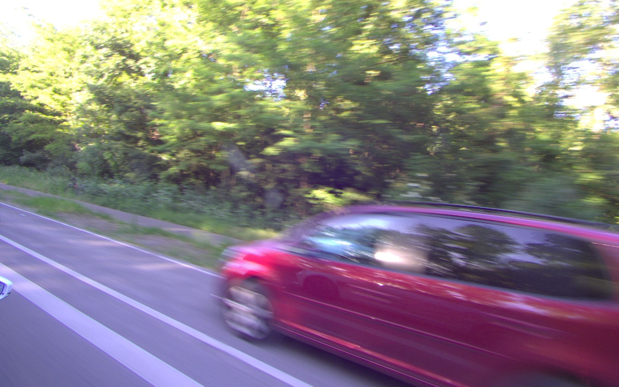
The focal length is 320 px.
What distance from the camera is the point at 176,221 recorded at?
1276cm

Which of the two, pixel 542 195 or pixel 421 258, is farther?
pixel 542 195

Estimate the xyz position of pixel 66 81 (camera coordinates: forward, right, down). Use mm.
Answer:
(21978, -16864, -8012)

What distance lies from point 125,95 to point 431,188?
54.4ft

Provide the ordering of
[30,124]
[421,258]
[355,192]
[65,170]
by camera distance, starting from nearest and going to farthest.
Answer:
[421,258] < [355,192] < [65,170] < [30,124]

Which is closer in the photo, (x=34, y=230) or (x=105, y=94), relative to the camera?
(x=34, y=230)

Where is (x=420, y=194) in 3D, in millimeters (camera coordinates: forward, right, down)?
(10151, 3498, -238)

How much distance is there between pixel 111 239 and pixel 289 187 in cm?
673

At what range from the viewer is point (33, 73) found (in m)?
26.4

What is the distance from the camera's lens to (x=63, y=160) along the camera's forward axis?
24.9 m

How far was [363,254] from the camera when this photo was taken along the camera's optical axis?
4392mm

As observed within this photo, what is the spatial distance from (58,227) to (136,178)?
339 inches

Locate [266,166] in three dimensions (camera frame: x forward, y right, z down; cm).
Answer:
(1628, -227, -175)

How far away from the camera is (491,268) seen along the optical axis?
2.30 metres

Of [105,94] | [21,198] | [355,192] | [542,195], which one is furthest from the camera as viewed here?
[105,94]

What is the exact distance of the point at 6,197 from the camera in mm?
14478

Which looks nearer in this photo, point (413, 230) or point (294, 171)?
point (413, 230)

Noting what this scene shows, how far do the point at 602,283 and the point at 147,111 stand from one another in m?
19.3

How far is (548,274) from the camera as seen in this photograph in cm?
218

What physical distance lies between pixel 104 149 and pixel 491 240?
71.6ft

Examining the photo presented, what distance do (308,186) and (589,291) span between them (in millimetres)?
10730

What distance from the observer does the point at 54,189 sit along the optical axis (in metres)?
18.8

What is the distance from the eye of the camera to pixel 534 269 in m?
2.29
